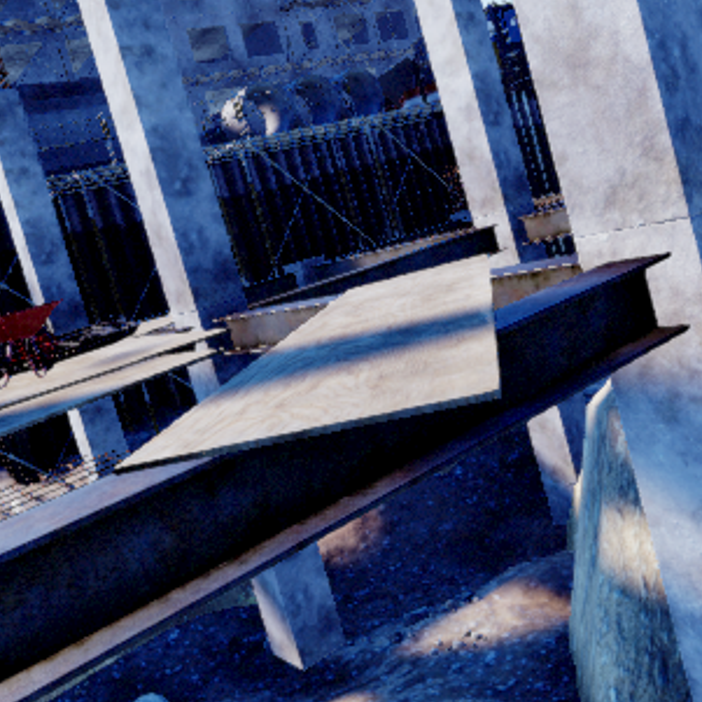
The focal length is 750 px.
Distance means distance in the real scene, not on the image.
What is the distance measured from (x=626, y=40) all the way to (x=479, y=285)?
4.57 feet

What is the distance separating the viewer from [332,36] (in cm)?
5142

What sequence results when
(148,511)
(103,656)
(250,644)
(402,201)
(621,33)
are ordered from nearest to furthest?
(103,656)
(148,511)
(621,33)
(250,644)
(402,201)

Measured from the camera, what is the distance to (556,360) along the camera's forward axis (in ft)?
11.2

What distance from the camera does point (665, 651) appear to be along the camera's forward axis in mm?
5964

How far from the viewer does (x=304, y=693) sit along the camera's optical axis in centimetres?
908

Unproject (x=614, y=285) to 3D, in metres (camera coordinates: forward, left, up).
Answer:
(3.70, -1.21, 0.32)

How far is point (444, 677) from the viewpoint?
8093mm

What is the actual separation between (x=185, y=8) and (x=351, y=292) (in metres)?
44.7

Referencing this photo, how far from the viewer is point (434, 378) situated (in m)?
2.33

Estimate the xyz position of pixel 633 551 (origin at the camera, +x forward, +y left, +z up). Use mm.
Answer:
(6378, -2187, -1570)

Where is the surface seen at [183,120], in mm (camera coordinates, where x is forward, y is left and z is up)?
(7478, 1768, 2413)

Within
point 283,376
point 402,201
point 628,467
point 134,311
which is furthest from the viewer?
point 402,201

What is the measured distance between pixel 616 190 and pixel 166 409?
1480 cm

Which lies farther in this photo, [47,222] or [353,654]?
[47,222]

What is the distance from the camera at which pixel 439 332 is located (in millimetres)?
3115

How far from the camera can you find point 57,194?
51.2 feet

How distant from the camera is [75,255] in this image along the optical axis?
1589 cm

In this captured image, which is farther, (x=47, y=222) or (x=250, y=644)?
(x=47, y=222)

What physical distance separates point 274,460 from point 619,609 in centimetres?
489

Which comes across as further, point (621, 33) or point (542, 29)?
point (542, 29)

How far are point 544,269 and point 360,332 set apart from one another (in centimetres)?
134

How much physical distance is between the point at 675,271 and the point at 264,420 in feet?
7.69
